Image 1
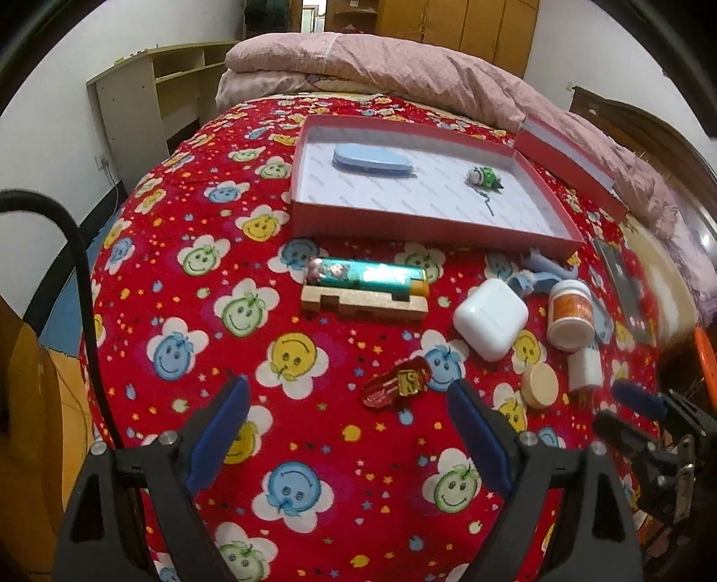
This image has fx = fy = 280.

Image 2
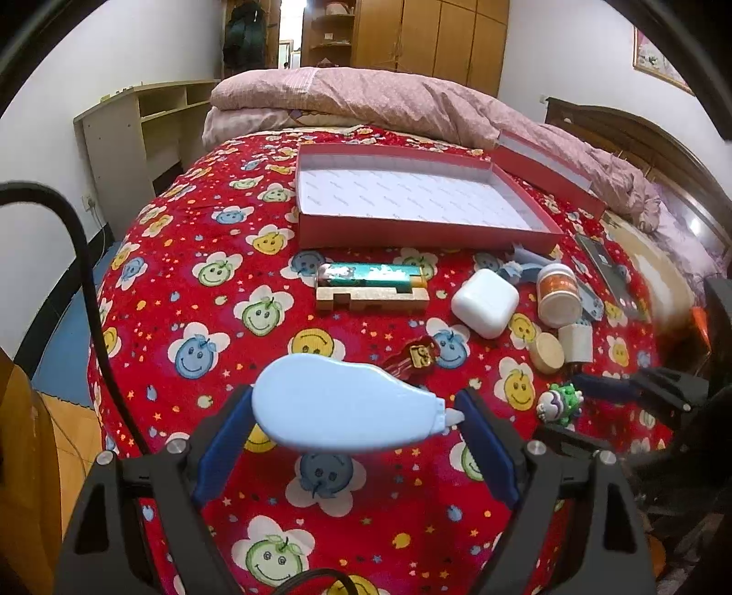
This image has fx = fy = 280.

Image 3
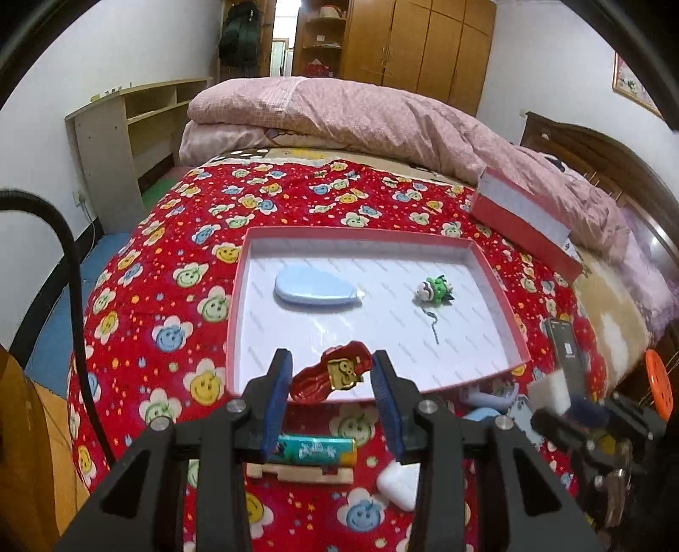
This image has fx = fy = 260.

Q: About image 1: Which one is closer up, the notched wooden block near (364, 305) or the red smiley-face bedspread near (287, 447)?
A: The red smiley-face bedspread
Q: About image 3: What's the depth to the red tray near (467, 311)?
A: 26.4 cm
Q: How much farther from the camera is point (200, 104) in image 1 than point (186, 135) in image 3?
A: 84.1 cm
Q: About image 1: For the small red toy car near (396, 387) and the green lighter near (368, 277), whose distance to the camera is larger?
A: The green lighter
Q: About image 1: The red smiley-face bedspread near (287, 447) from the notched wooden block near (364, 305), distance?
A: 9.0 cm
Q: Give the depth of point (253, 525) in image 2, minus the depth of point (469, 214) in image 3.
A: -35.4 cm
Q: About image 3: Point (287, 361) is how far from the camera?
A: 11.2 cm
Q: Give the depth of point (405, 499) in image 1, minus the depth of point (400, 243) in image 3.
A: -17.9 cm
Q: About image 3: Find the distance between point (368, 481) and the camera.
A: 15.6 cm
